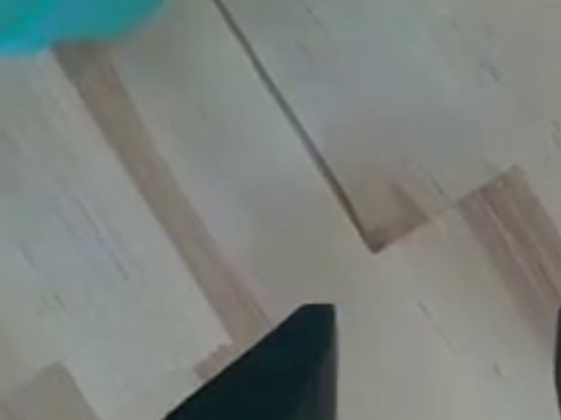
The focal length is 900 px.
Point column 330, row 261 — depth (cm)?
~23.6 centimeters
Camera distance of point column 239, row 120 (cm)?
~23.9 centimeters
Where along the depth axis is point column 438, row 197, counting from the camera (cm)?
~23.0 centimeters
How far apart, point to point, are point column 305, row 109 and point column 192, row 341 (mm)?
~69 millimeters
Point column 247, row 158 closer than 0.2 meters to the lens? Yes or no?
no
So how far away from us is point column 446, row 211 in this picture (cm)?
~22.9 centimeters
